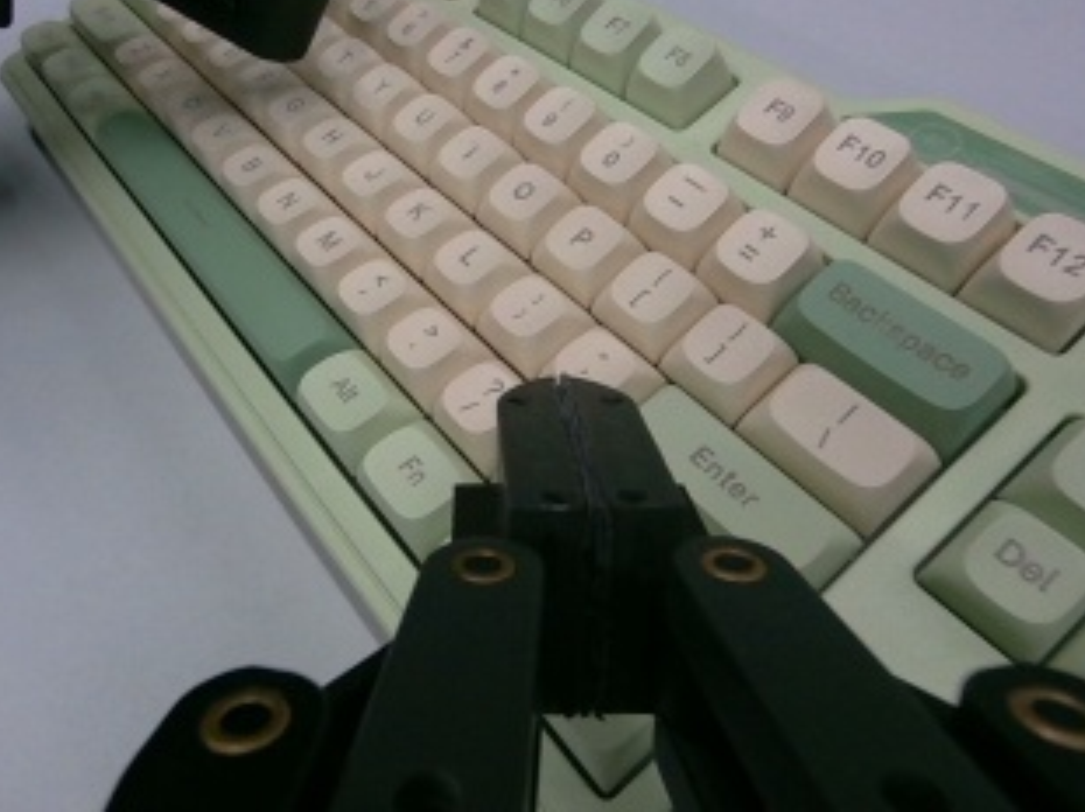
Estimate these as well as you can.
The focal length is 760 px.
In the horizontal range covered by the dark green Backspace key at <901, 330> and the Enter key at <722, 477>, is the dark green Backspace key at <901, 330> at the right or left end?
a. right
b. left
a. right
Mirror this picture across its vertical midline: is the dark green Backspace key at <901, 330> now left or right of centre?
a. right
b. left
b. left
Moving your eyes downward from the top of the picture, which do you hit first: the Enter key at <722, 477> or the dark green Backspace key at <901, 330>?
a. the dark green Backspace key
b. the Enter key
a. the dark green Backspace key
